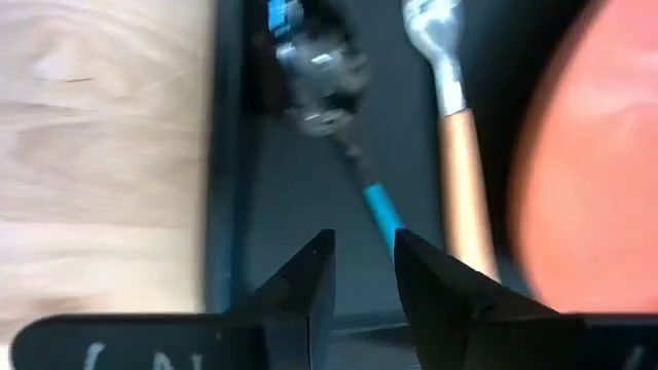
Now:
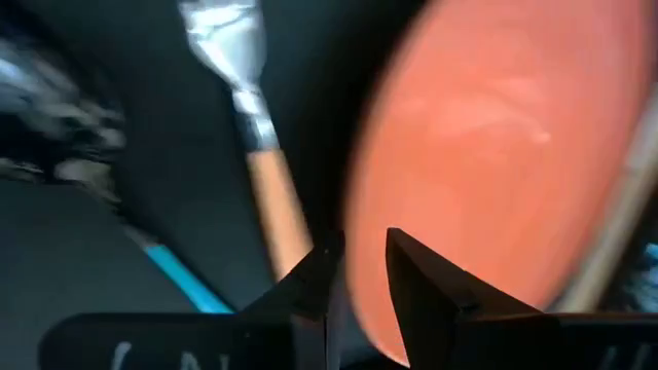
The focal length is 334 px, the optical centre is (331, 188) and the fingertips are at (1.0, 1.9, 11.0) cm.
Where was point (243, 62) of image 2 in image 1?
[446, 35]
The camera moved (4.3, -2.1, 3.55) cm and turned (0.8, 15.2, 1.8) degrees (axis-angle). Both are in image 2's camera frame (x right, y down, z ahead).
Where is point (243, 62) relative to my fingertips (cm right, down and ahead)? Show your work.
Match in image 1: (446, 35)
Lens distortion: small
With the camera's turn undone = (446, 35) rotated by (-0.8, -15.2, -1.8) degrees = (348, 46)
Disparity in x = 348 - 243 = 105 px
Pixels from centre = 348 - 331 = 17 px
Depth = (focal length * move right - pixels from centre * move ahead) / disparity = (334 * 4.3 - 17 * 3.55) / 105 = (1436.2 - 60.35) / 105 = 1375.85 / 105 = 13.1 cm
Right of the camera = (x - centre x) * depth / focal length = (243 - 331) * 13.1 / 334 = -3.5 cm
Down from the camera = (y - centre y) * depth / focal length = (62 - 188) * 13.1 / 334 = -4.9 cm
Offset = (right, down, depth) - fingertips = (-3.5, -4.9, 13.1) - (1.0, 1.9, 11.0) = (-4.5, -6.8, 2.1) cm
If I closed now, would that point be between the fingertips? no
